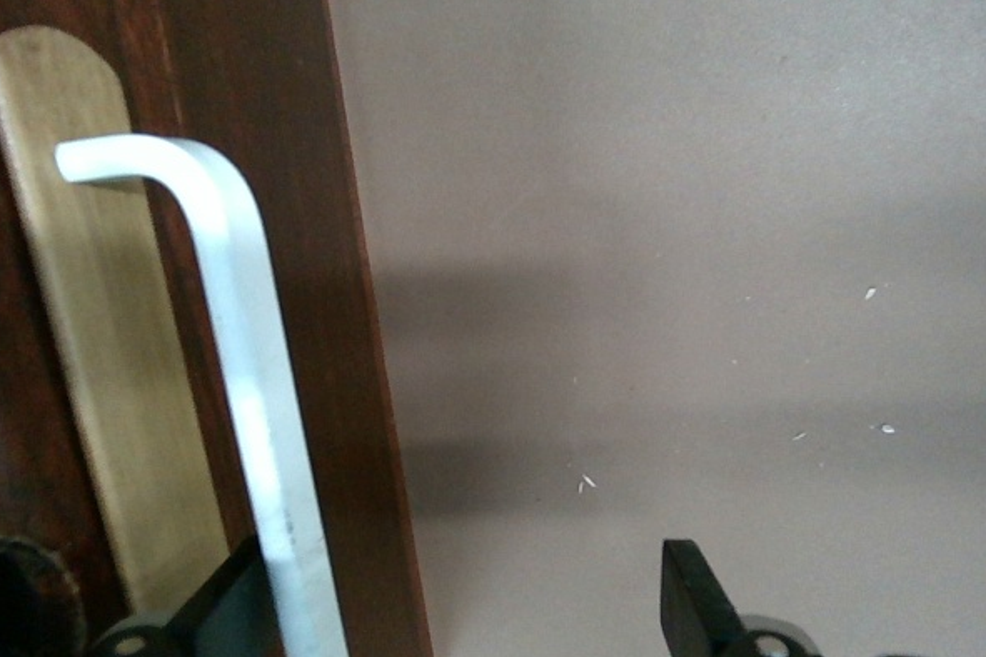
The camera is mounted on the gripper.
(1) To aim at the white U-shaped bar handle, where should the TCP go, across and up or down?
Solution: 4 centimeters to the left, 9 centimeters up.
